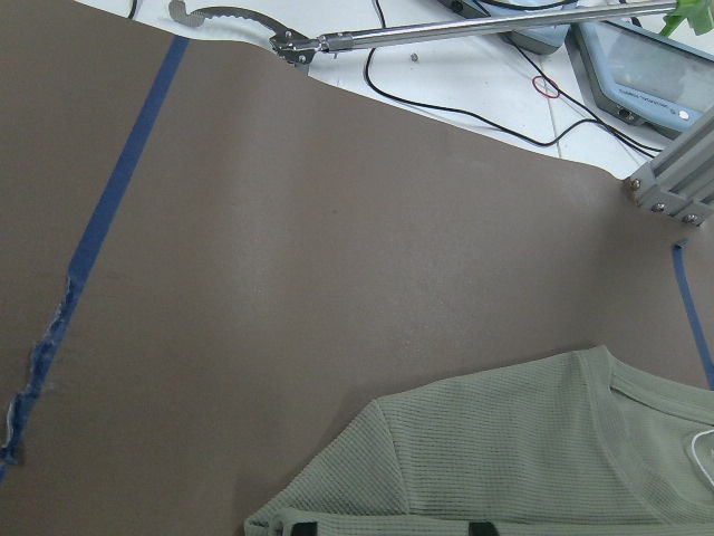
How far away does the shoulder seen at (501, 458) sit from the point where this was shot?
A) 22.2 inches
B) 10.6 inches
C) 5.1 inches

B

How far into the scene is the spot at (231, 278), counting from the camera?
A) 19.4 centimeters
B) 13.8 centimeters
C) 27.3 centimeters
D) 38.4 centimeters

C

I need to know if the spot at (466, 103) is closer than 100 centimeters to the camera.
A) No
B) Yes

B

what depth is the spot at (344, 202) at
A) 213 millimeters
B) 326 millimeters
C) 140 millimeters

B

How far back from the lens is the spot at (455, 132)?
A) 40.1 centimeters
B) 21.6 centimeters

A

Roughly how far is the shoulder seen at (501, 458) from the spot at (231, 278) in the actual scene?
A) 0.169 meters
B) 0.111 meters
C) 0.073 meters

A

